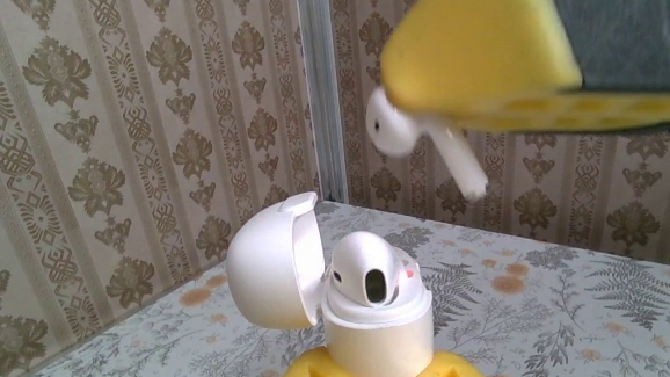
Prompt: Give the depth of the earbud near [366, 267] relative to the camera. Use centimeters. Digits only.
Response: 8.4

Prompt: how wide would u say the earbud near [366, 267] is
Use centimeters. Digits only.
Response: 1.4

